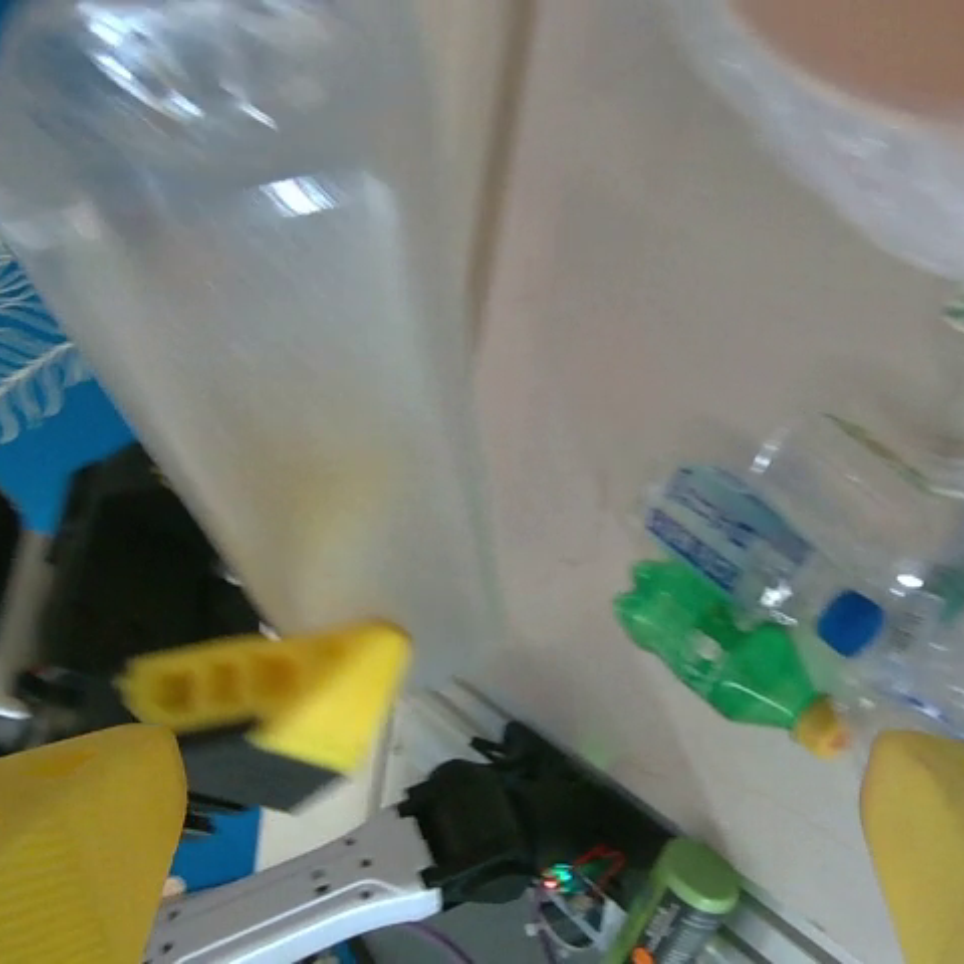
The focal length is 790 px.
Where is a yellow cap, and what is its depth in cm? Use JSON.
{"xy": [822, 732], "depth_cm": 41.1}
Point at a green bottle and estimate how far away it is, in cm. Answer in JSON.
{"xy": [750, 673], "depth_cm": 43.9}
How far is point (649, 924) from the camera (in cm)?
48.3
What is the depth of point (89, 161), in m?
0.11
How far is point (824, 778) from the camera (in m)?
0.45
